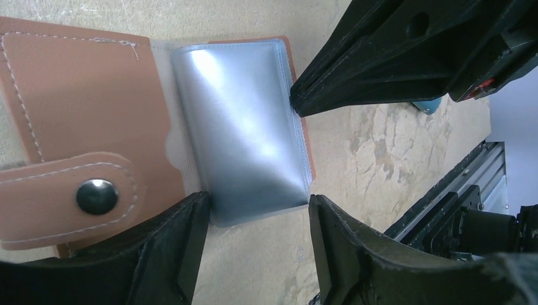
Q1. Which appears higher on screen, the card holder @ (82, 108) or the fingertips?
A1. the card holder @ (82, 108)

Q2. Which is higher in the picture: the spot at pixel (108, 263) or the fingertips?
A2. the fingertips

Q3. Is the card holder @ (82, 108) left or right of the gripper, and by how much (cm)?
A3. left 7.5 cm

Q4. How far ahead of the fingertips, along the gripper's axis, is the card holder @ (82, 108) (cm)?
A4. 1.3 cm

